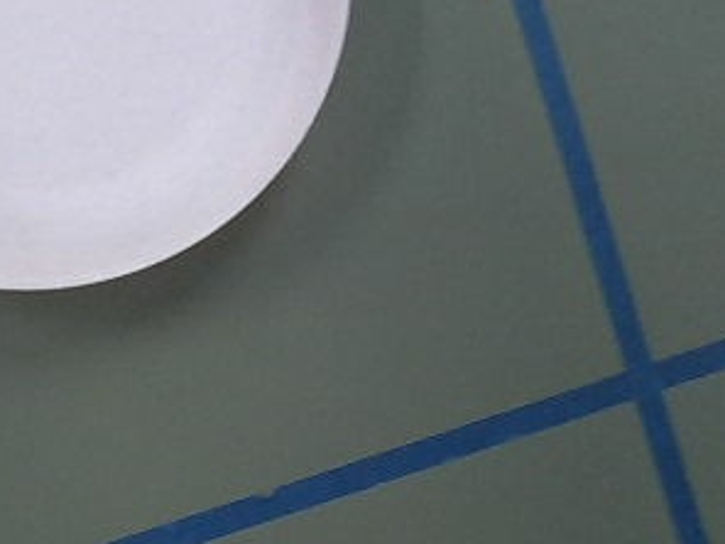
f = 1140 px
Q: How far from the camera would you say the surface at (442, 258) is? In mm, please. Reply in plain English.
A: The camera is 398 mm from the surface at (442, 258).
Q: How far from the camera would you say the surface at (101, 354) is? In mm, please. Reply in plain English.
A: The camera is 378 mm from the surface at (101, 354).
Q: How far from the camera would you say the surface at (273, 542) is? In mm, please. Reply in plain English.
A: The camera is 375 mm from the surface at (273, 542).
